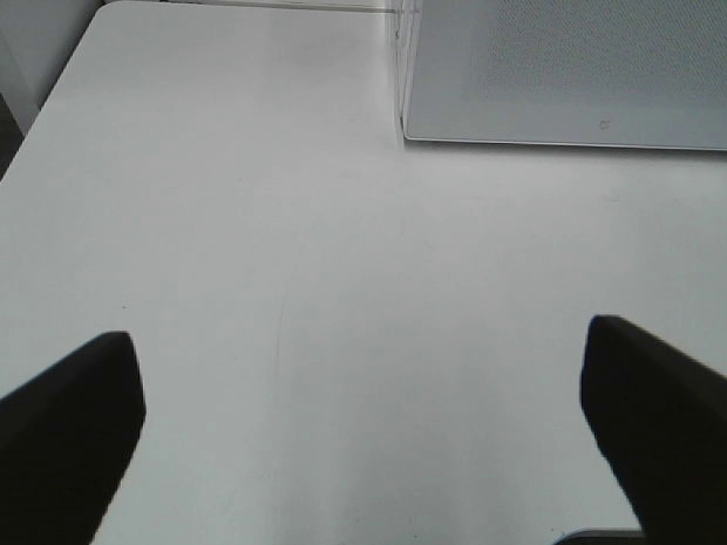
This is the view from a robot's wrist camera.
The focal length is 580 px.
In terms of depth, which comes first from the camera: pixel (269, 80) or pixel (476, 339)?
pixel (476, 339)
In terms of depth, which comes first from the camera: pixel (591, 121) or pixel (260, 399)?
pixel (260, 399)
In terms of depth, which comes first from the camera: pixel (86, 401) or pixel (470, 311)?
pixel (86, 401)
